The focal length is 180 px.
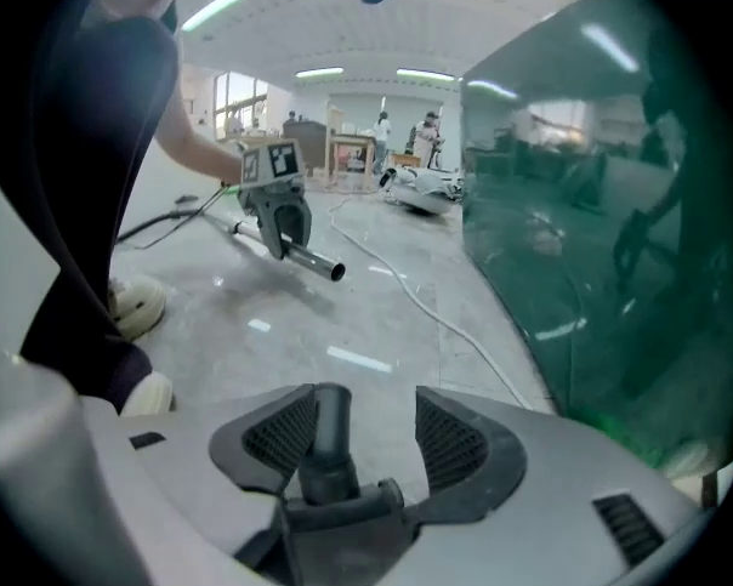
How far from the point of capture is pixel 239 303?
0.267 meters

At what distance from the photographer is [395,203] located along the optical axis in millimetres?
1057

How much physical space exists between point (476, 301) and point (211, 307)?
49.5 cm

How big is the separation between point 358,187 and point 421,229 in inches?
42.16

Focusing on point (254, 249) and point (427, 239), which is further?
point (427, 239)

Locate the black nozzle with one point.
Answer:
[323,450]

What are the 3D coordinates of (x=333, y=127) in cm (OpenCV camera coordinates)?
(-24.2, -125.0, 109.9)

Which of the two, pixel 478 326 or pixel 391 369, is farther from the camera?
pixel 478 326

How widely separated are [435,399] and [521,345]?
0.300m

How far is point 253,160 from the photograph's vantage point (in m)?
0.214

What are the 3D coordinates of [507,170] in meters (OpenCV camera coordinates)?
(0.289, -0.249, 0.280)

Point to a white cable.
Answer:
(418,302)

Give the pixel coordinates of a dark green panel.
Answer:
[601,227]

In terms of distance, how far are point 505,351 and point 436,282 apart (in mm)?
194

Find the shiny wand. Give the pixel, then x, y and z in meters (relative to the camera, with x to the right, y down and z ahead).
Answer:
(318, 266), at (-0.075, -0.042, 0.282)

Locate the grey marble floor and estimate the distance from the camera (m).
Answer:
[335,336], 0.245 m

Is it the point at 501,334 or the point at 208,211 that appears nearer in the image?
the point at 501,334

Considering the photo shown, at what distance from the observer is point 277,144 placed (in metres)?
0.215

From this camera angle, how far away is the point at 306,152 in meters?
2.044

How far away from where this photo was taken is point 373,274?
0.379 m

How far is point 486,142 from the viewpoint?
33.4 cm

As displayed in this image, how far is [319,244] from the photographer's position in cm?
47.0
